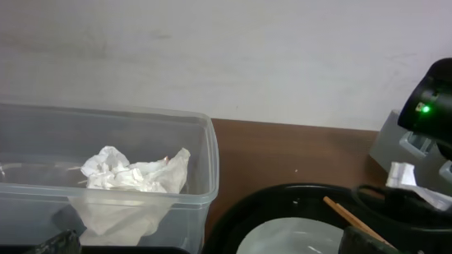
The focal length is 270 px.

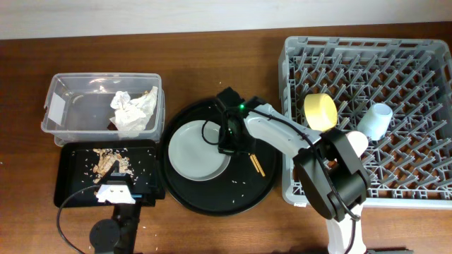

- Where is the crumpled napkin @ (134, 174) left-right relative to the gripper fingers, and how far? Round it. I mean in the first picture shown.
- Best guess: 4 in to the left.
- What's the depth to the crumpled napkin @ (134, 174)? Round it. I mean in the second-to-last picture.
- It's 13 in away.
